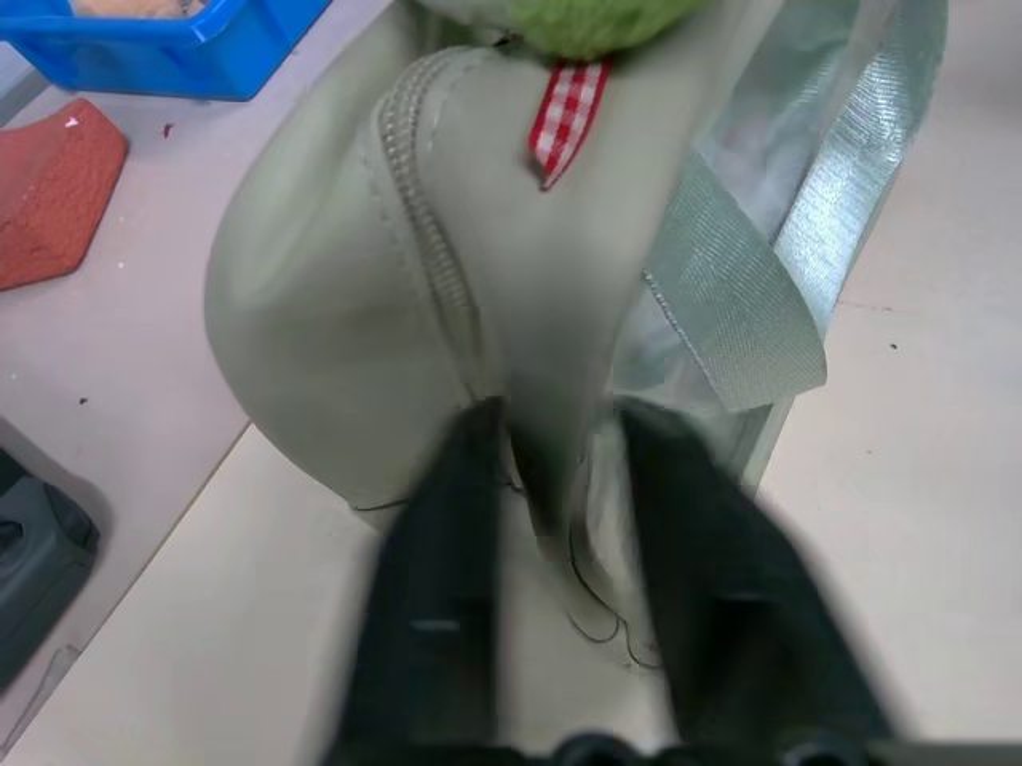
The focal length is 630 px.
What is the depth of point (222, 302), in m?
0.098
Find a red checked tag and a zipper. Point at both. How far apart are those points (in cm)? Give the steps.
Red checked tag: pixel (572, 96), depth ≈ 8.2 cm
Zipper: pixel (455, 307), depth ≈ 9.9 cm
Gap in the image plane ≈ 3.0 cm
Depth gap = 9.9 - 8.2 = 1.7 cm
Distance = sqrt(gap in the image plane^2 + depth gap^2) = sqrt(3.0^2 + 1.7^2) = 3.4 cm
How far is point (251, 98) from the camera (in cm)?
41.1
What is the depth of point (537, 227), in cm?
8.3
